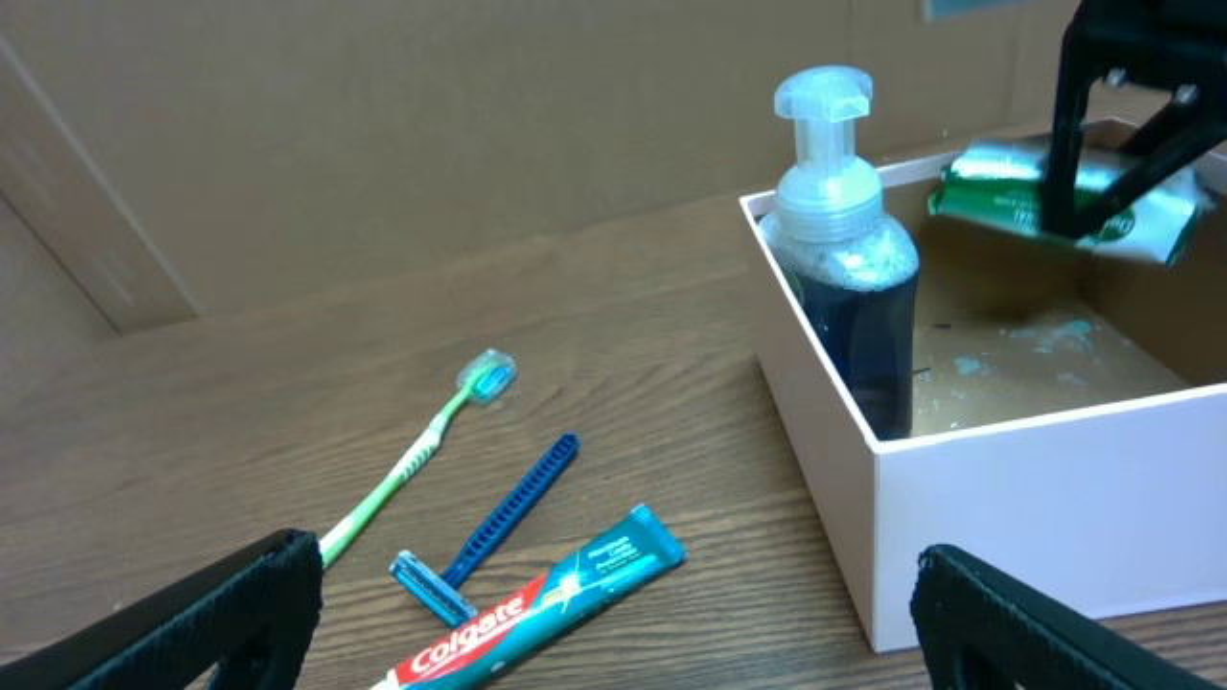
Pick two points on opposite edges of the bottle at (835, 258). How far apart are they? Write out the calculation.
Real size ≈ 5.0 cm
Endpoints: (784, 272), (909, 239)
Size in the image = √((909 − 784)² + (272 − 239)²) = 129 px
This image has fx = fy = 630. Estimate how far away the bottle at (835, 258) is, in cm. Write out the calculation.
Distance = focal length × real size / size in the image = 630 × 5.0 / 129 = 24.4 cm
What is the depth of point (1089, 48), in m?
0.214
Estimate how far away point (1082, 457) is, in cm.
17.2
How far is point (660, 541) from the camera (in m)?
0.270
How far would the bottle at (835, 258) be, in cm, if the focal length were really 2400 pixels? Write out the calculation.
Distance = focal length × real size / size in the image = 2400 × 5.0 / 129 = 93.0 cm
